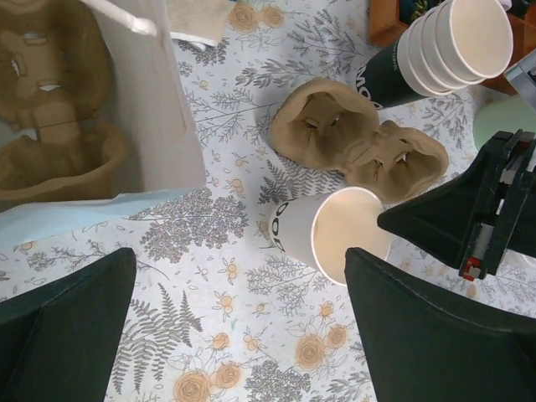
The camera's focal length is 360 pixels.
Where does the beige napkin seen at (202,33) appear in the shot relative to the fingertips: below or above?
In the shot, the beige napkin seen at (202,33) is above the fingertips.
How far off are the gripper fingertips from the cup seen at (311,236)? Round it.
The fingertips are 0.16 m from the cup seen at (311,236).
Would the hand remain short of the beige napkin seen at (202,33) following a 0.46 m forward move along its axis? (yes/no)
no
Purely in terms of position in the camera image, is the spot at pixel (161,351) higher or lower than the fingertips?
In the camera image, the spot at pixel (161,351) appears lower than the fingertips.
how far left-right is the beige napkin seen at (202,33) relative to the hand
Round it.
Something like 0.05 m left.
